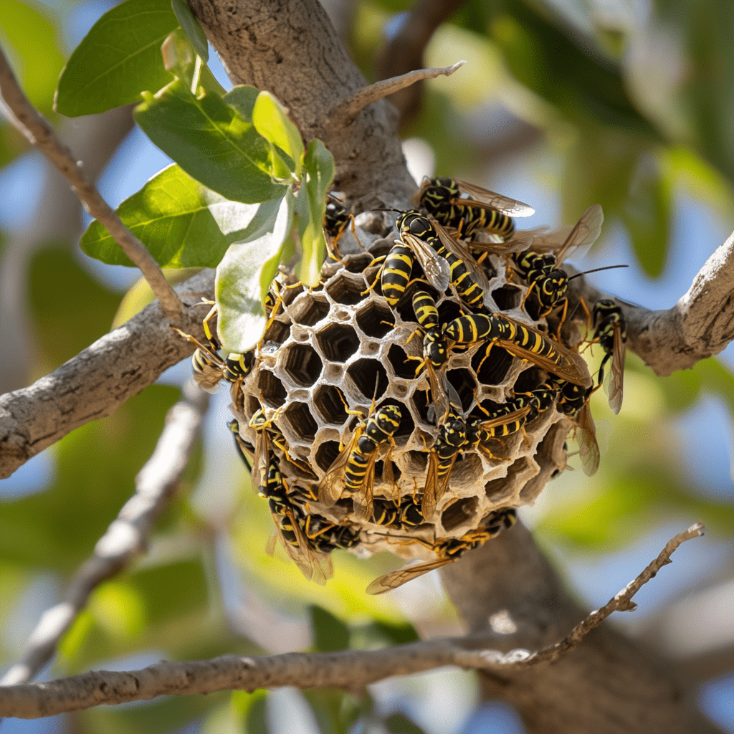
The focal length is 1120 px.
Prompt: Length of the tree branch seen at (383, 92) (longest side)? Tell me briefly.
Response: That's around 0.021m.

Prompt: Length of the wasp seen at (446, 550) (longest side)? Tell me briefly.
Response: That's around 0.026m.

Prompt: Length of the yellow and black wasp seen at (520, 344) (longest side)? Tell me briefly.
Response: That's around 0.020m.

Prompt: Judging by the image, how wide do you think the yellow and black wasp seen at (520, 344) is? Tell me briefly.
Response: Somewhere near 0.004m.

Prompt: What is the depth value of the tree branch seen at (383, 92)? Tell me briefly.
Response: 0.157m or so.

